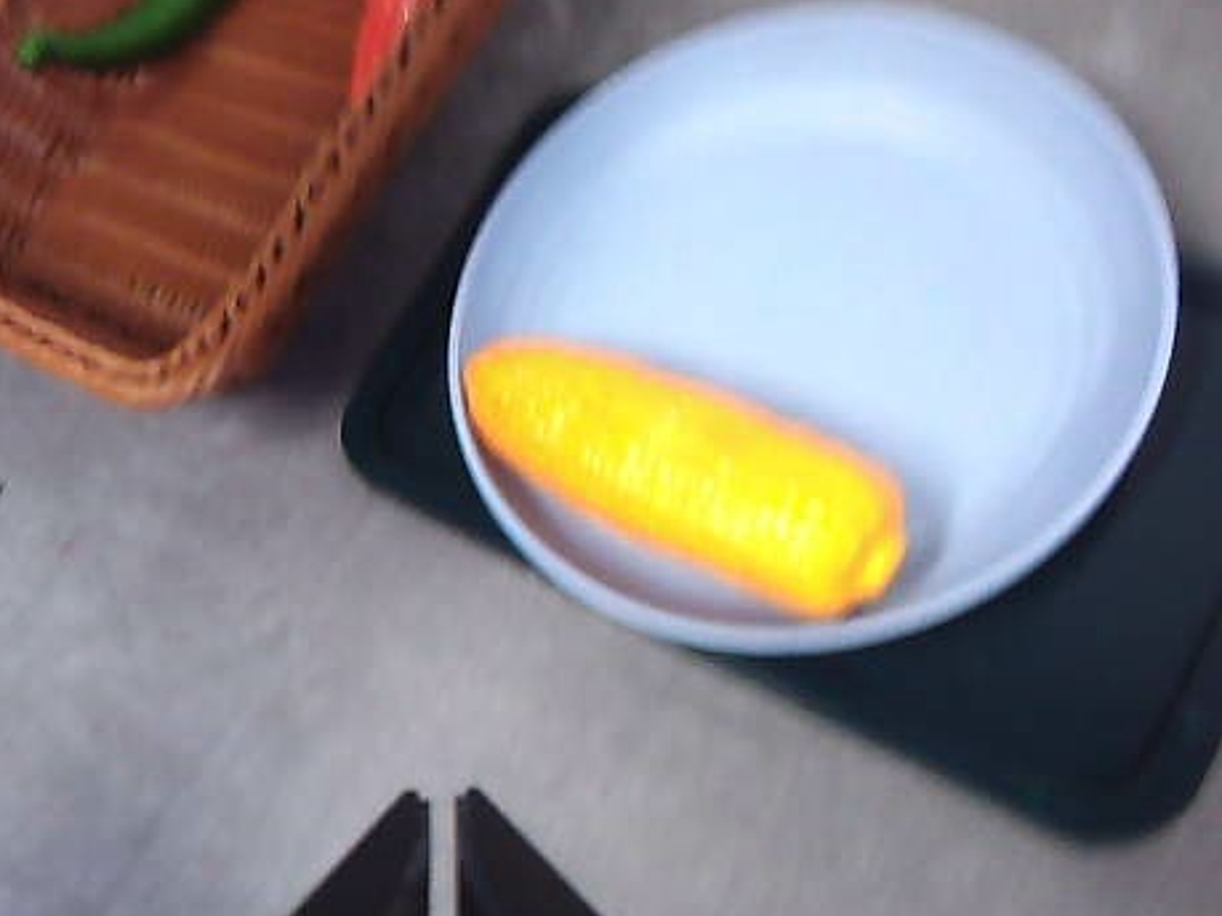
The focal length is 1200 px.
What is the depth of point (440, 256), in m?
0.424
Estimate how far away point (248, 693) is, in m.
0.385
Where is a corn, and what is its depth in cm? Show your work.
Location: (709, 475)
Opposite edges: (468, 360), (898, 567)
Apparent size = sqrt((898 - 468)^2 + (567 - 360)^2) = 477 px
Actual size: about 13.7 cm
Distance from the camera = focal length * actual size / apparent size = 1200 * 13.7 / 477 = 34.5 cm
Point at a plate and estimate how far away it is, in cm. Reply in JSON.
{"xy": [874, 219], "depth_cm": 37.4}
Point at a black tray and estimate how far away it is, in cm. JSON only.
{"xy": [1082, 698], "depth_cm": 30.7}
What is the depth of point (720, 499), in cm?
31.6
